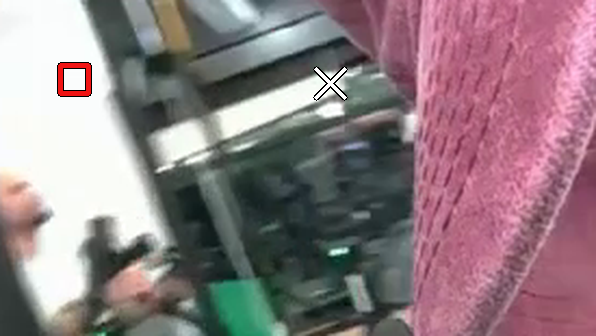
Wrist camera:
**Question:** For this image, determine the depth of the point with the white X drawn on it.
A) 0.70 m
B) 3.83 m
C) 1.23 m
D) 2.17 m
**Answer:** B

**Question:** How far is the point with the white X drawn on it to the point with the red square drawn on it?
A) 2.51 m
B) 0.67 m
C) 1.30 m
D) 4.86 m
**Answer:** C

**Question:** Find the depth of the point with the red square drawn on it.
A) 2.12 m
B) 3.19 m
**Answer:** B

